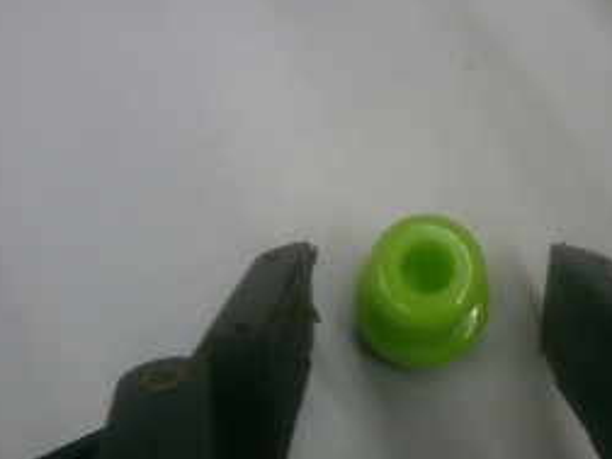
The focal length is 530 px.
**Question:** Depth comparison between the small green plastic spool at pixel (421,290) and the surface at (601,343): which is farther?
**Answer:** small green plastic spool at pixel (421,290)

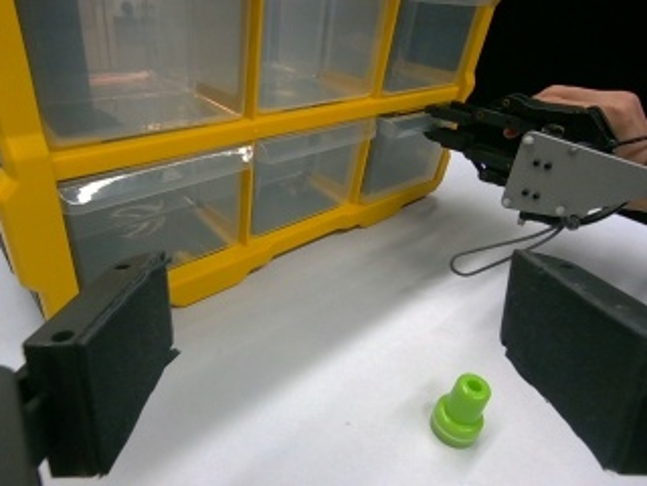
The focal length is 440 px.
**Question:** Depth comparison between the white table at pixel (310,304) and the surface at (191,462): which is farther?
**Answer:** white table at pixel (310,304)

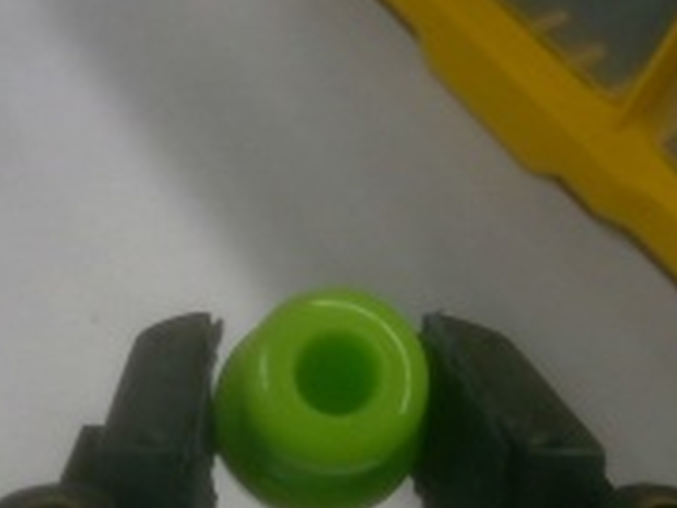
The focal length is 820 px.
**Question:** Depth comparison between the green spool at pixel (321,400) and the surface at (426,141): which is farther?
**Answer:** surface at (426,141)

